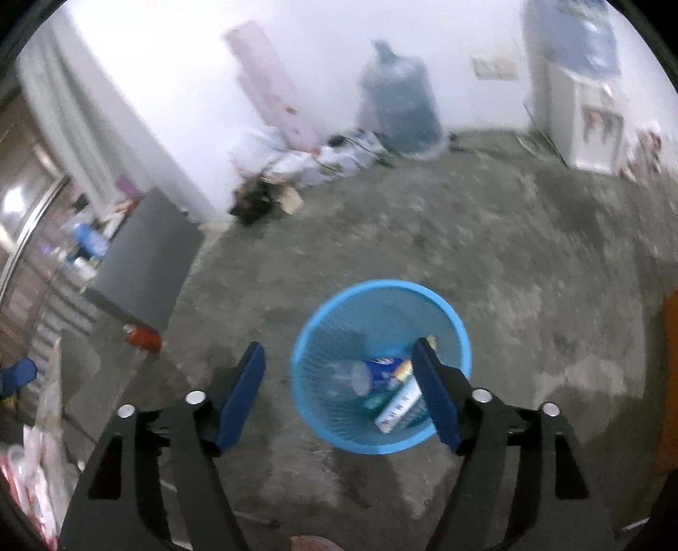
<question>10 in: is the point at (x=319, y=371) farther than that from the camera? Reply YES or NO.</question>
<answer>YES</answer>
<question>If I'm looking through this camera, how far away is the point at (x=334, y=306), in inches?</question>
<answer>16.3 in</answer>
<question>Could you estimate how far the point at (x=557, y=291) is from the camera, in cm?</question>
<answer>44.4 cm</answer>
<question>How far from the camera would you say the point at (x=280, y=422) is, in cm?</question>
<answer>55.2 cm</answer>
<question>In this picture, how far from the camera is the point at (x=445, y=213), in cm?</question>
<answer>70.1 cm</answer>
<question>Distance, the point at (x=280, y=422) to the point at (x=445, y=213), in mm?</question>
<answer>720 mm</answer>
